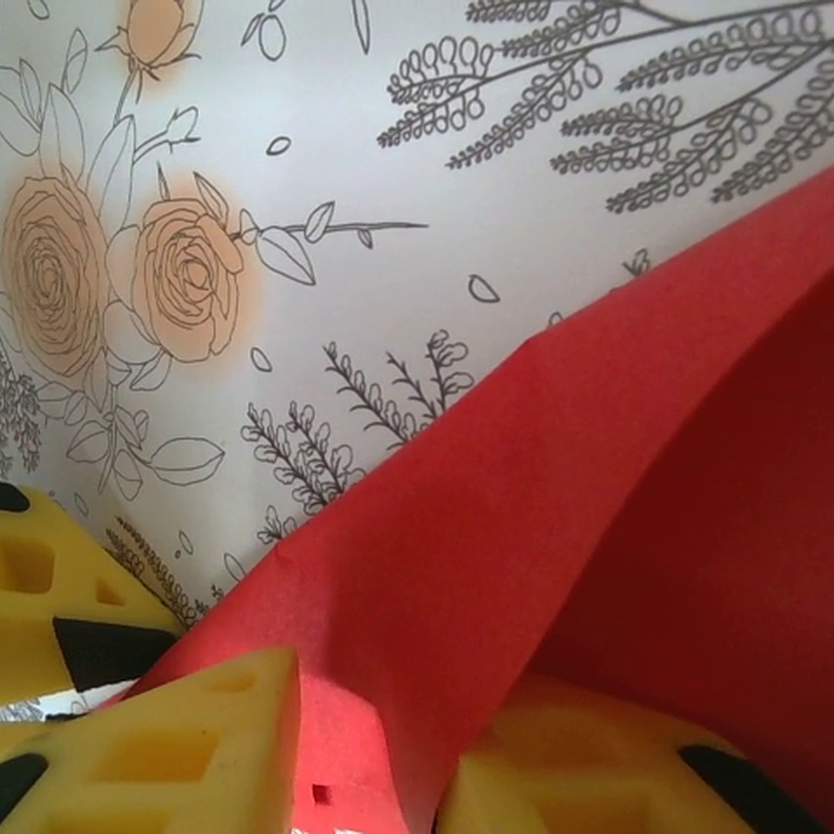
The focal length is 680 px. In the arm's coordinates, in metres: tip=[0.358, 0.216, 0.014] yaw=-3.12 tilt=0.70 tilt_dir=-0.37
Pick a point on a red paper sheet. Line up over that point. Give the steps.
Red paper sheet: at (735, 603)
Going straight down, the gripper lands at: (361, 674)
Gap right in the picture ~ 0.043 m
Gap up in the picture ~ 0.022 m
Picture right, in the arm's axes = (cos(yaw), sin(yaw)) = (cos(-3.12), sin(-3.12)) = (-1.000, -0.022)
Picture up, in the arm's axes = (-sin(yaw), cos(yaw)) = (0.022, -1.000)
Move = gap right * picture right + gap up * picture up = 0.043 * (-1.000, -0.022) + 0.022 * (0.022, -1.000) = (-0.043, -0.023) m
Target = tip + move = (0.358, 0.216) + (-0.043, -0.023) = (0.315, 0.193) m
Distance to move = sqrt((-0.043)**2 + (-0.023)**2) = 0.049 m
Already lined up (within 0.02 m)? 0.049 >= 0.02, so no
